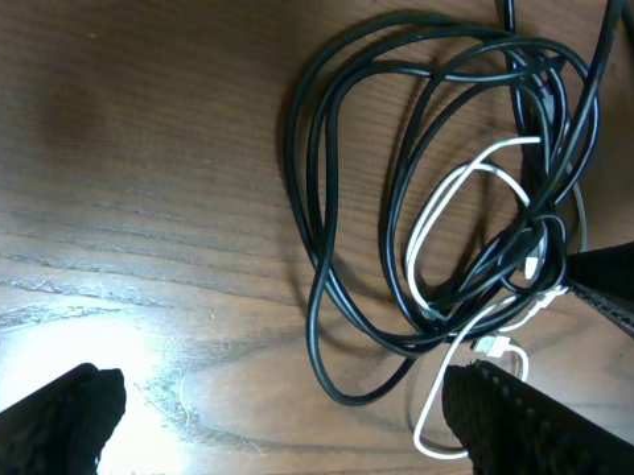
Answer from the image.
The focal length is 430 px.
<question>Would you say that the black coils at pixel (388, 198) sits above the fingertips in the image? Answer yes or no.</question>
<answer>Yes.</answer>
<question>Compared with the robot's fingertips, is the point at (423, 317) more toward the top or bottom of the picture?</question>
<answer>Top.</answer>
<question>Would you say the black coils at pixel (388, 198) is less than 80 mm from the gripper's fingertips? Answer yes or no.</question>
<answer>No.</answer>
